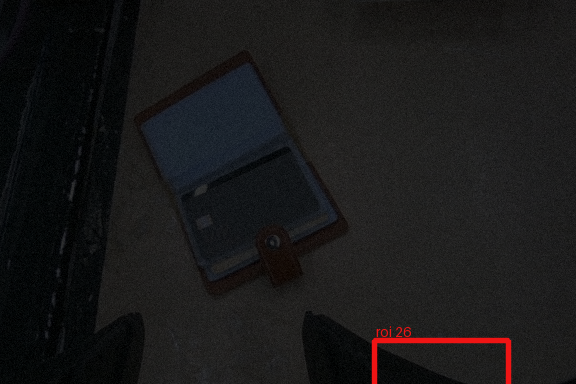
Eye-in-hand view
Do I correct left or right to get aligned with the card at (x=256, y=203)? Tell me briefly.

Relative to the gripper, the card at (x=256, y=203) is on the right.

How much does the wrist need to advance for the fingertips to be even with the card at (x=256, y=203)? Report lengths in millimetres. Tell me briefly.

The along-axis distance from the fingertips to the card at (x=256, y=203) works out to 126 millimeters.

